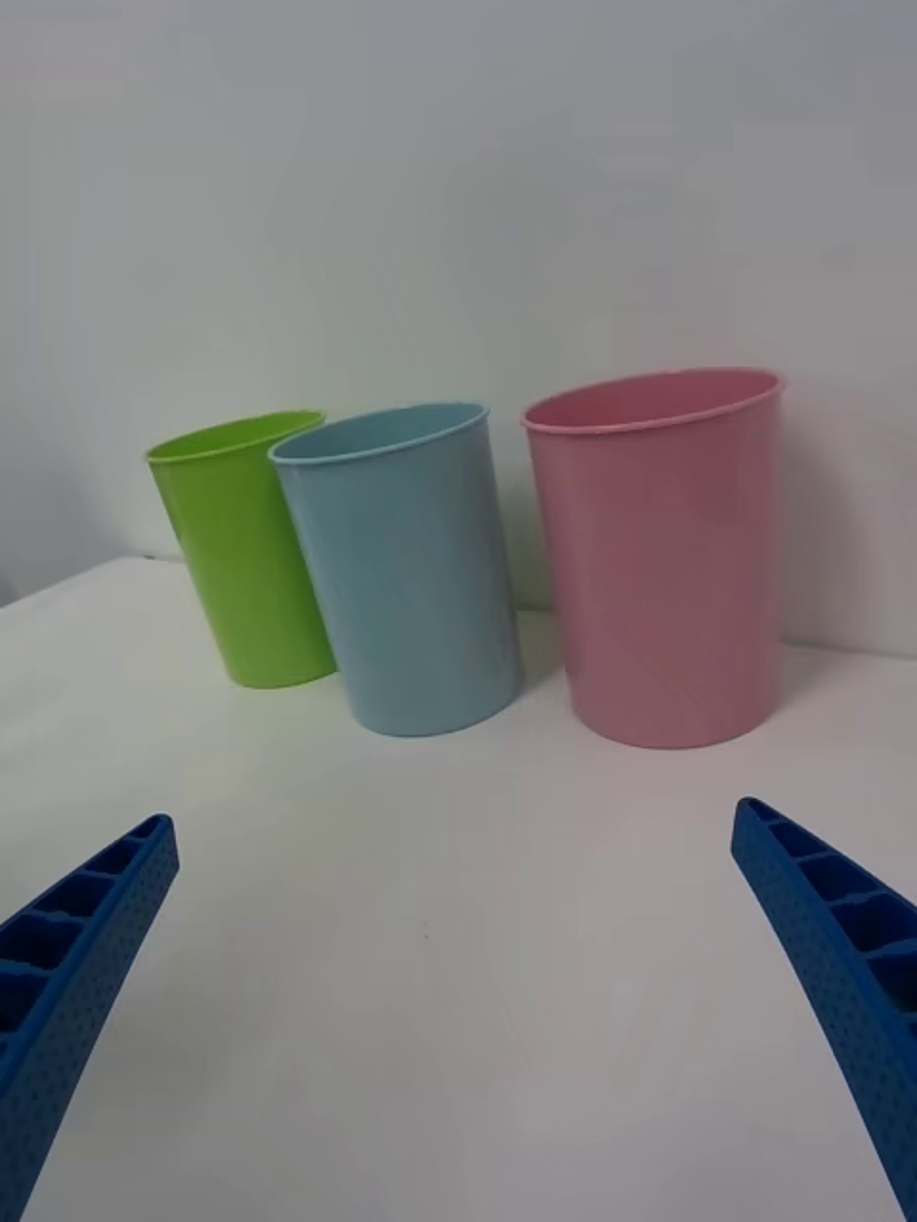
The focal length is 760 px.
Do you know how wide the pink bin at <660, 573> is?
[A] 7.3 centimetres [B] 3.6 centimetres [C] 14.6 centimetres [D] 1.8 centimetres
C
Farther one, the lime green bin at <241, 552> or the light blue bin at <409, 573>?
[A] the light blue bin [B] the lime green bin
B
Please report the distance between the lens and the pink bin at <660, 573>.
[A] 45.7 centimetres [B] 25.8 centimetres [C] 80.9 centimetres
A
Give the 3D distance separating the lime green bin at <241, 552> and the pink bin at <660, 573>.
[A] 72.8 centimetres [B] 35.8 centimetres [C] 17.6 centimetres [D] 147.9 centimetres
B
